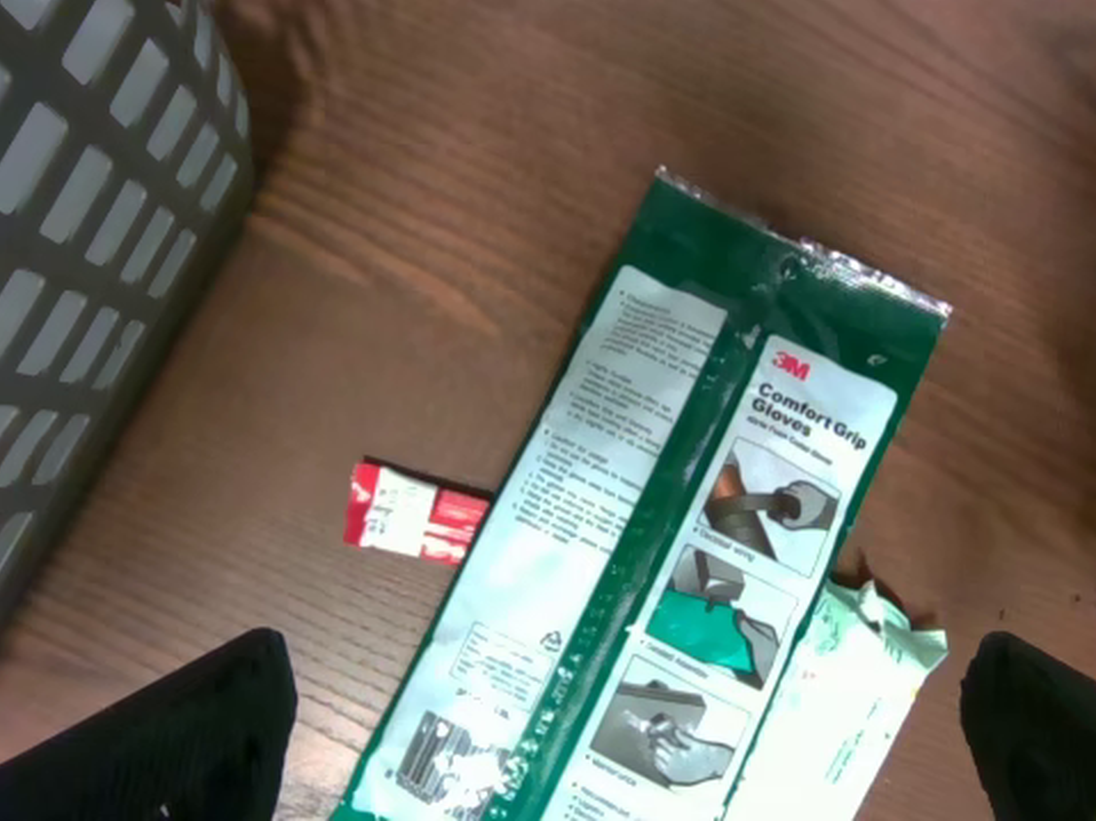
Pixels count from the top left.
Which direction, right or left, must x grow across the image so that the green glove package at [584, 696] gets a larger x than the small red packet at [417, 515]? right
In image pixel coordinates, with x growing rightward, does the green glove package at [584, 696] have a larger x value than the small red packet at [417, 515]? yes
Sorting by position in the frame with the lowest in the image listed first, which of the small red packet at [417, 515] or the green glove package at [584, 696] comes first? the green glove package
